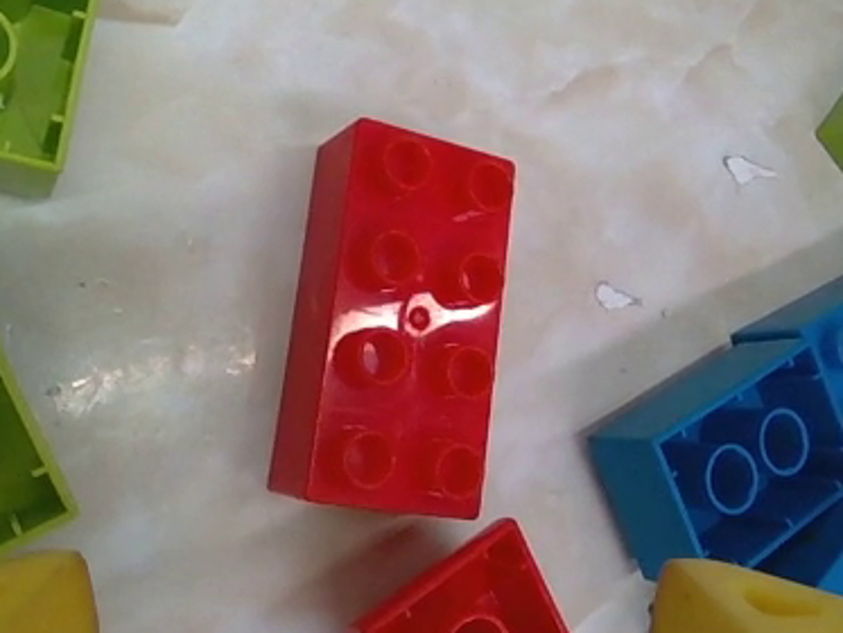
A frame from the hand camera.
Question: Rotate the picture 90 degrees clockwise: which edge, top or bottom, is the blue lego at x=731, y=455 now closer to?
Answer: bottom

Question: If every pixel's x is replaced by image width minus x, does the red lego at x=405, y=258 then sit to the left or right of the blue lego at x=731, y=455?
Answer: right

